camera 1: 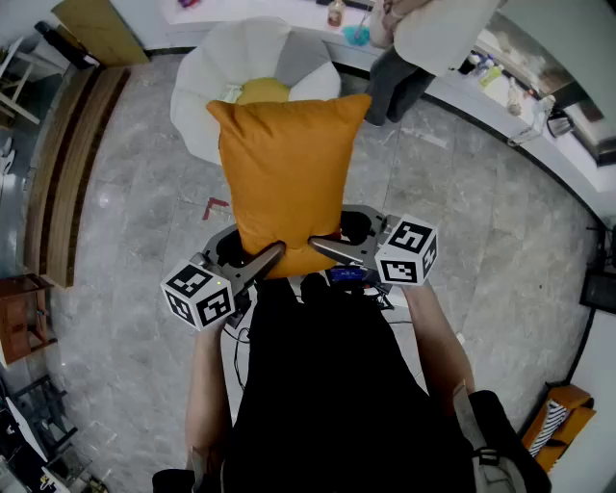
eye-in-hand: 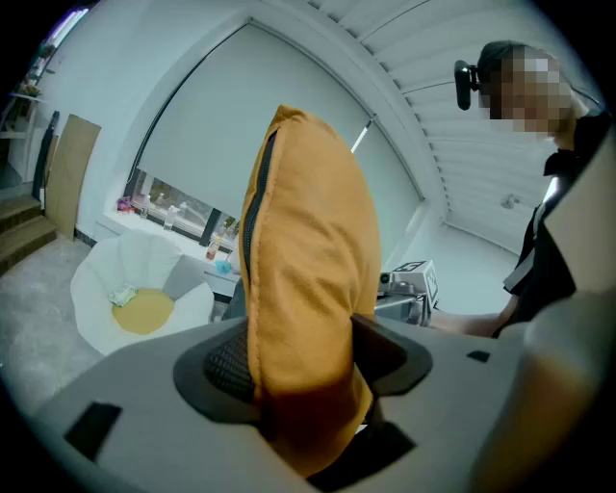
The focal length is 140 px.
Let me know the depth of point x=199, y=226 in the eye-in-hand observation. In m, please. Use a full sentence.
Measured from the camera, point x=199, y=226 in the eye-in-hand observation is 1.29 metres away.
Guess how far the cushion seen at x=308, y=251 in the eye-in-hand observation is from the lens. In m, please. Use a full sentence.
Measured from the camera, the cushion seen at x=308, y=251 in the eye-in-hand observation is 0.07 metres away.
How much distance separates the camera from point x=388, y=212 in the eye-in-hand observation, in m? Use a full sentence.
The z-distance from the camera to point x=388, y=212 in the eye-in-hand observation is 1.91 metres.
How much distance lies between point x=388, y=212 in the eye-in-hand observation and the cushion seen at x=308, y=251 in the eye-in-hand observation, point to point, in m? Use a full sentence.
Between point x=388, y=212 in the eye-in-hand observation and the cushion seen at x=308, y=251 in the eye-in-hand observation, the distance is 2.22 metres.
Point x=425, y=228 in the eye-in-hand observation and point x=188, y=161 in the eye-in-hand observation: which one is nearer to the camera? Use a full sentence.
In the comparison between point x=425, y=228 in the eye-in-hand observation and point x=188, y=161 in the eye-in-hand observation, the closer to the camera is point x=188, y=161 in the eye-in-hand observation.
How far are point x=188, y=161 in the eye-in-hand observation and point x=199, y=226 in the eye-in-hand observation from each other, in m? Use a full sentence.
Going straight from point x=188, y=161 in the eye-in-hand observation to point x=199, y=226 in the eye-in-hand observation covers 0.65 metres.
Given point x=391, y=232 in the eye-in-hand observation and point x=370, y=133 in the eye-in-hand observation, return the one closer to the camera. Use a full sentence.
Looking at point x=391, y=232 in the eye-in-hand observation and point x=370, y=133 in the eye-in-hand observation, the camera sits closer to point x=370, y=133 in the eye-in-hand observation.
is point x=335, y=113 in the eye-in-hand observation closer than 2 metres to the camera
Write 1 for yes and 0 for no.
1
